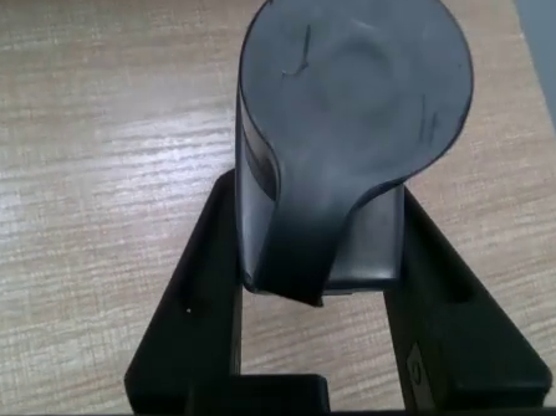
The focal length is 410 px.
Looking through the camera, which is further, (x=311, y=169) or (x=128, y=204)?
(x=128, y=204)

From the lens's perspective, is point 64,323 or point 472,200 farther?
point 472,200

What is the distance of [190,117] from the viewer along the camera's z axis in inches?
7.13

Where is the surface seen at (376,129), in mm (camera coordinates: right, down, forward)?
(16, -13, 66)

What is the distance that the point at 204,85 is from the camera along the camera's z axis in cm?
18.5

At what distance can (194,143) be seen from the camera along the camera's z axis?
18.0cm

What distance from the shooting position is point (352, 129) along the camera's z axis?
6.6 cm

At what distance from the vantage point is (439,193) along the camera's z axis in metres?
0.206

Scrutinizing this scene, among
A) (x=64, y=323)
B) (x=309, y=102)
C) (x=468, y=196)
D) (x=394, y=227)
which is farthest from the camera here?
(x=468, y=196)

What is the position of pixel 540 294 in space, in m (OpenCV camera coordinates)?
(0.135, 0.045, 0.211)

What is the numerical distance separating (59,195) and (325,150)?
0.456 ft

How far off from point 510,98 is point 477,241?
0.279ft

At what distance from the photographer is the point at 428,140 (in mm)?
66

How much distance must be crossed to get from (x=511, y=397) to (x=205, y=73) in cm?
16.7

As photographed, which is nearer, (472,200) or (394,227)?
(394,227)

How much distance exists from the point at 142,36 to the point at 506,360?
18.3 centimetres

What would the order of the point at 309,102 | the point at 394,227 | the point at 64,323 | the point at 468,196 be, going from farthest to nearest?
the point at 468,196, the point at 64,323, the point at 394,227, the point at 309,102

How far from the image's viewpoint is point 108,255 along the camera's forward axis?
16.6 centimetres

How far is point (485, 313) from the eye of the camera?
0.260ft

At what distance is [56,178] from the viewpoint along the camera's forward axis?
0.541ft

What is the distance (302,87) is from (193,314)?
4.7cm

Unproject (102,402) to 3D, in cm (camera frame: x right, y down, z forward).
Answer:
(-6.9, 7.7, 15.8)

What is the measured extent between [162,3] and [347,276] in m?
0.163
